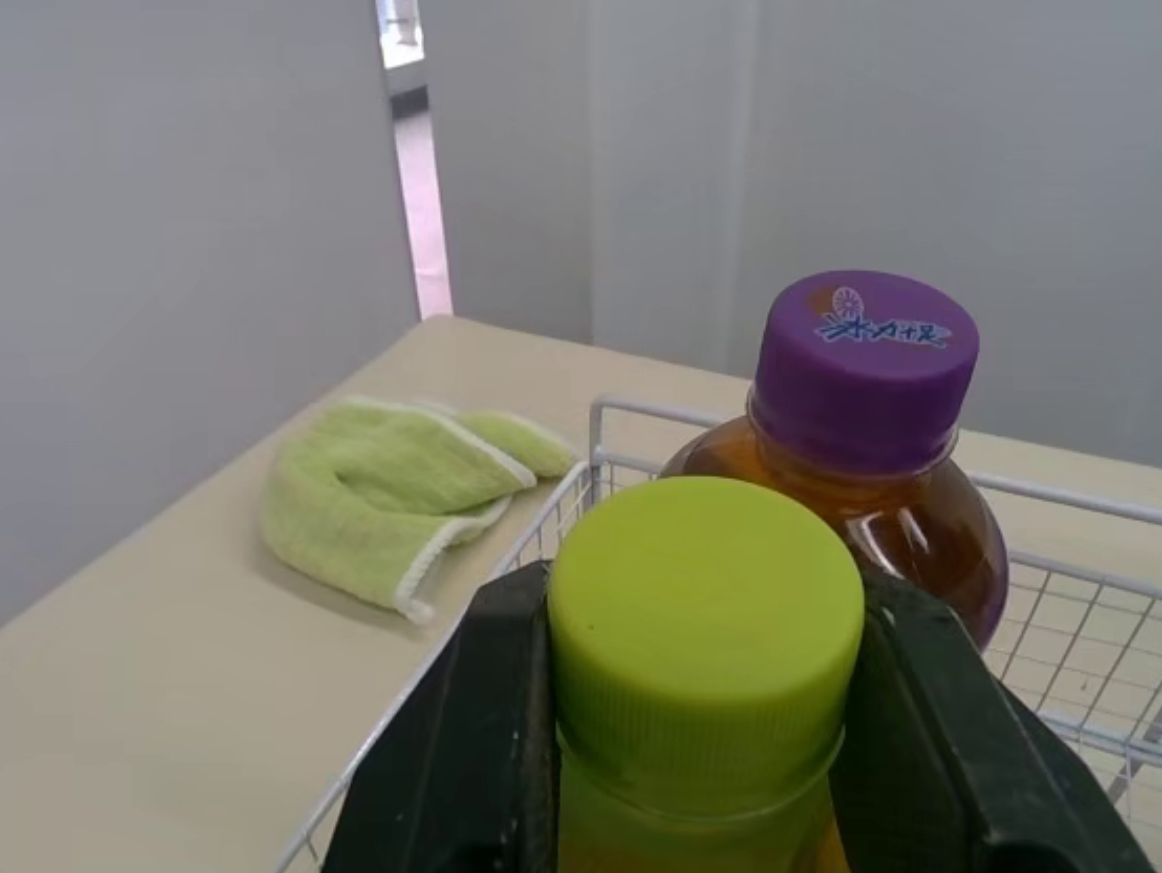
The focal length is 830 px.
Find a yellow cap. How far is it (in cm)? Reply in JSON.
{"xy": [705, 599], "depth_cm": 7.7}
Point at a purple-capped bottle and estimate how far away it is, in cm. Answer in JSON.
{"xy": [869, 355], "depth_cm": 10.1}
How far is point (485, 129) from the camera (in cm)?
82.4
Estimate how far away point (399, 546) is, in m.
0.48
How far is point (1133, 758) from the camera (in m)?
0.37
